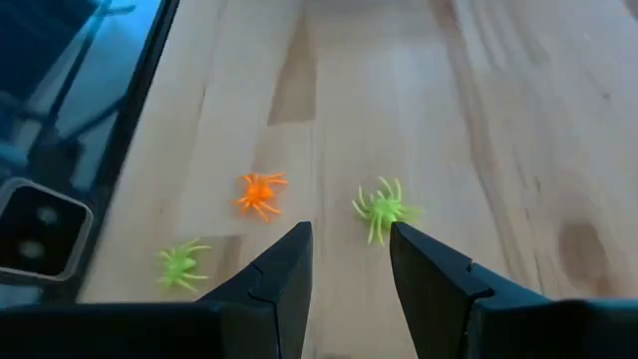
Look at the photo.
> For an observer opposite the camera and looking at it, does the green spider at pixel [386, 210] appear to the right of the orange spider at pixel [260, 193]?
no
> Which arrow key, left or right, moves a cursor on this image from the green spider at pixel [386, 210] toward the orange spider at pixel [260, 193]?
left
